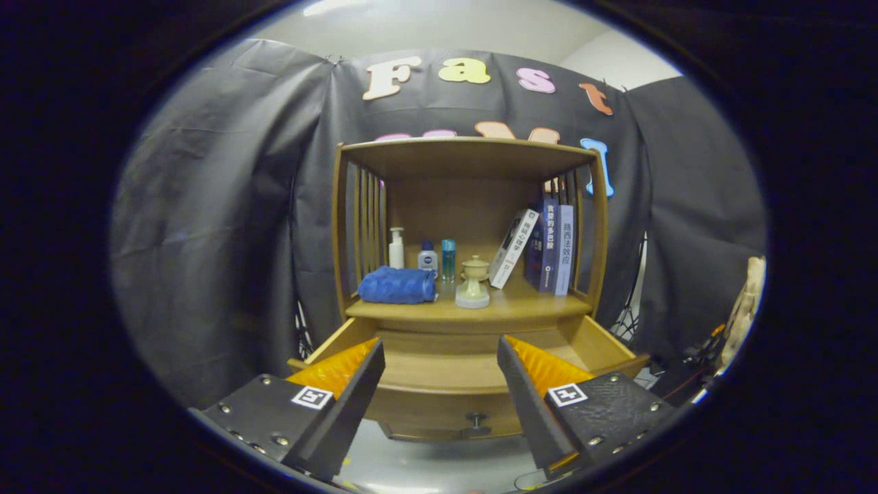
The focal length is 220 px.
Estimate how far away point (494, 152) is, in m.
0.43
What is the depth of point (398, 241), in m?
0.67
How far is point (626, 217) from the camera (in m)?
0.75
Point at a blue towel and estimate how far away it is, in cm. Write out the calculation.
Position in the image: (392, 285)
Endpoints: (361, 283), (435, 287)
Apparent size = √((435 − 361)² + (287 − 283)²) = 74 px
Physical size ≈ 16.4 cm
Depth = focal length × physical size / apparent size = 220 × 16.4 / 74 = 48.8 cm
